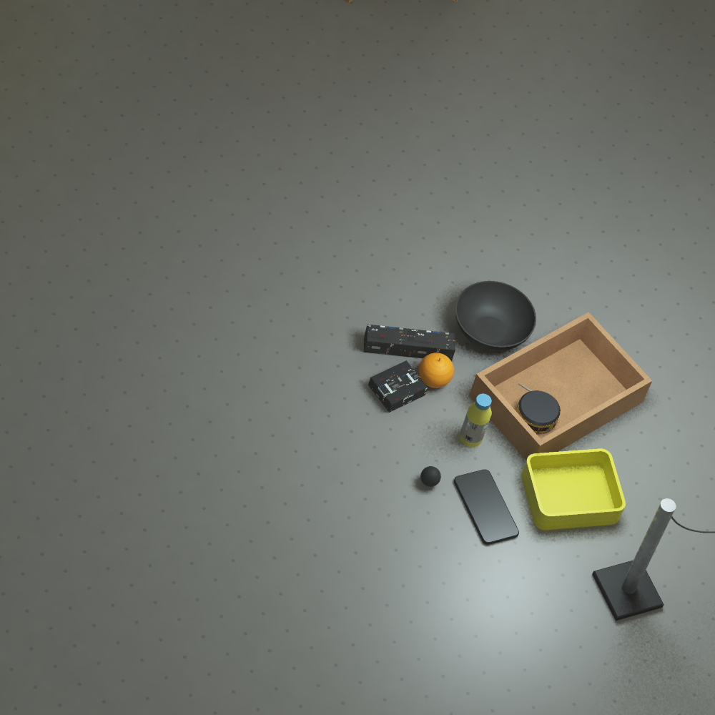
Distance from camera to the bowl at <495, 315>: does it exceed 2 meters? yes
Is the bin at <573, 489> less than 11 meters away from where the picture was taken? yes
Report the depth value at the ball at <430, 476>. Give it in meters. about 4.99 meters
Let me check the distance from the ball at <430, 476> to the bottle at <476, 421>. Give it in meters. about 0.14 meters
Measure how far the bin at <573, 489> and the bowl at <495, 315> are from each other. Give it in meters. about 0.43 meters
